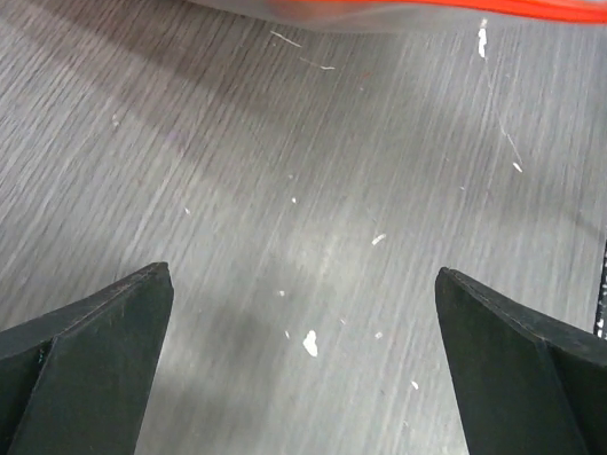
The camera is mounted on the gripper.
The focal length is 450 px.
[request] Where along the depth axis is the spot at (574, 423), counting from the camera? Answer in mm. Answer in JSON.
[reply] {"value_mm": 72}
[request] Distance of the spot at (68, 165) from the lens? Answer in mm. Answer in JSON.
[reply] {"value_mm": 178}
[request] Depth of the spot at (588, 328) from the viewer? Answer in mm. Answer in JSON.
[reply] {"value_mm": 294}
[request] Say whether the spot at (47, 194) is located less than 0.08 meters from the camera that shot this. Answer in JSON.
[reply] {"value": false}
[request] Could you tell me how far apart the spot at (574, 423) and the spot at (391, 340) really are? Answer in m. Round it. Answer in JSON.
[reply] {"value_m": 0.16}
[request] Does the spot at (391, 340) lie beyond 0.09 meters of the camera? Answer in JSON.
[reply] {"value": true}
